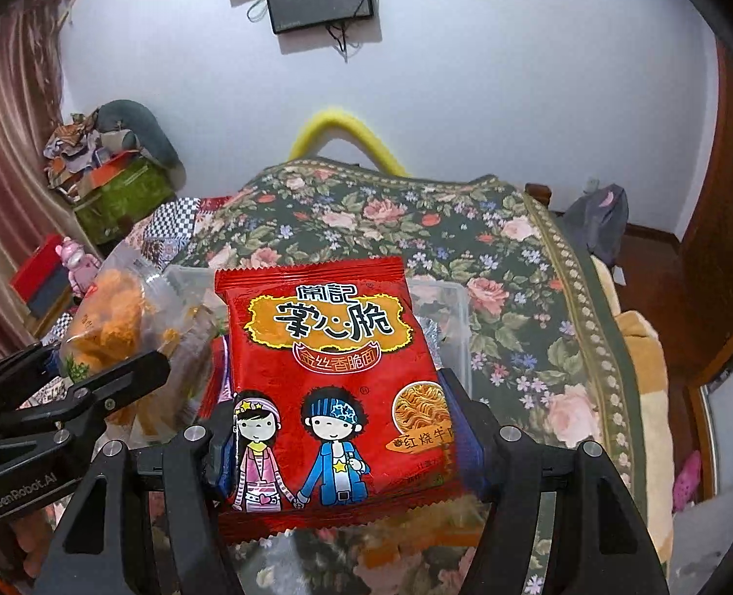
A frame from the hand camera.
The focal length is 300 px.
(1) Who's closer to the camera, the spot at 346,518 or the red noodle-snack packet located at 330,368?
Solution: The spot at 346,518.
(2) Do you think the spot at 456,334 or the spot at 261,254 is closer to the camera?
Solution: The spot at 456,334.
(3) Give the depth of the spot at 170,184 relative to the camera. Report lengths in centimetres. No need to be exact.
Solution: Around 138 cm.
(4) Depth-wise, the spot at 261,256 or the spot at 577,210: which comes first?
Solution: The spot at 261,256.
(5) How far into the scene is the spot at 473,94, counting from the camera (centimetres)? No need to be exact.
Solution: Around 97 cm.
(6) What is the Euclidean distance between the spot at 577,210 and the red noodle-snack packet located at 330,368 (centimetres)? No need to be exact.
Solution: Around 141 cm.
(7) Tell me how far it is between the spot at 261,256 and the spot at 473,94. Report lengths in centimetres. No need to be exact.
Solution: Around 115 cm.
